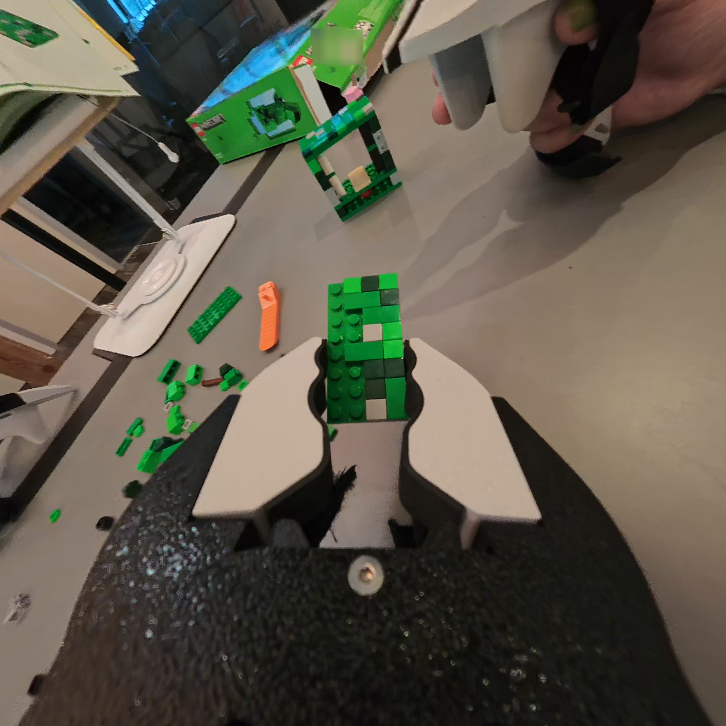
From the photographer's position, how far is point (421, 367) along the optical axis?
106 mm

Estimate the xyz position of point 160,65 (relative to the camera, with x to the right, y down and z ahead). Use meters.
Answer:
(-1.932, -2.837, 2.905)

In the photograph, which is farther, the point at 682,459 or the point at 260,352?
the point at 260,352

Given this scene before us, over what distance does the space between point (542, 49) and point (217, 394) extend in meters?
0.276

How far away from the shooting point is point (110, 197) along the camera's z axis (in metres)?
3.056

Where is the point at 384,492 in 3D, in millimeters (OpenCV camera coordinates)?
(11, 66, 154)

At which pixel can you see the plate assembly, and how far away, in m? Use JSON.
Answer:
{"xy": [365, 345], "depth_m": 0.126}

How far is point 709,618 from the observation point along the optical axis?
0.093m

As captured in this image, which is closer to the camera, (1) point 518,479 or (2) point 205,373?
(1) point 518,479

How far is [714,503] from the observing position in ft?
0.339

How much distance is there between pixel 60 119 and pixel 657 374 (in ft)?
1.646

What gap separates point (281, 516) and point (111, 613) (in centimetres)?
2.9

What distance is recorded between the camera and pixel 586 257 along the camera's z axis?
16.6cm

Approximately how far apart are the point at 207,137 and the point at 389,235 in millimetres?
490

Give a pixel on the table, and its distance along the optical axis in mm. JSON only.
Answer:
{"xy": [550, 353], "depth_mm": 151}

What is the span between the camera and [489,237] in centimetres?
20.3

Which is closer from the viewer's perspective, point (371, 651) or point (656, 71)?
point (371, 651)

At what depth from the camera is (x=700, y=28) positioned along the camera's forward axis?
0.433 ft

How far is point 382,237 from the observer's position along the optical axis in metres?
0.254
